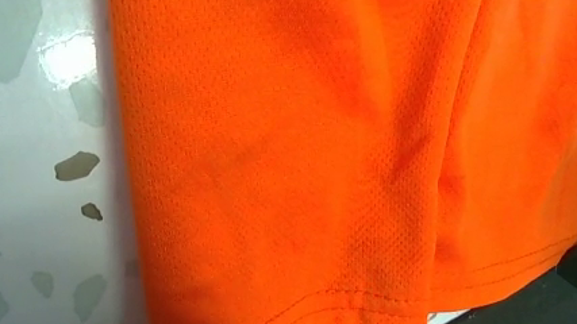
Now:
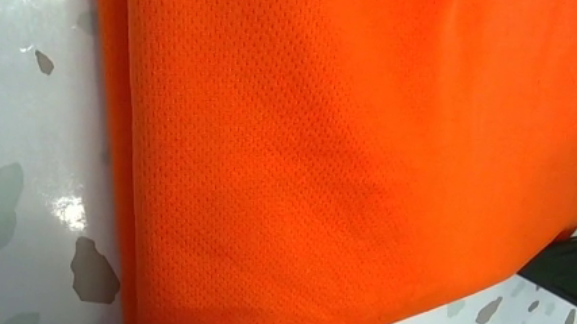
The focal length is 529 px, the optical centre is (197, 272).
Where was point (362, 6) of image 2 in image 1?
out of view
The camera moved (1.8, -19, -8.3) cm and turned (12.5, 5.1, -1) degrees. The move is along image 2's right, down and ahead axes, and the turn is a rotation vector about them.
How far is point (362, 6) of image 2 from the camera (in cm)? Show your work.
Match in image 1: out of view, so can't triangulate
Estimated depth ≈ 13.6 cm
